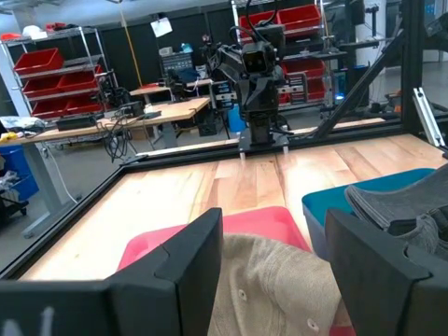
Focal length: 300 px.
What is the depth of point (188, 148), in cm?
87.4
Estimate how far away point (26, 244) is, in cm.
275.1
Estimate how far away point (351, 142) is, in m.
0.756
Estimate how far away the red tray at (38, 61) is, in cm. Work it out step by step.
True size ≈ 77.5 cm
Edges: (15, 65), (61, 57)
Size in pixels = √((61 - 15)² + (65 - 57)²) = 47 px
Depth = focal length · true size / size in pixels = 300 · 77.5 / 47 = 494.7 cm
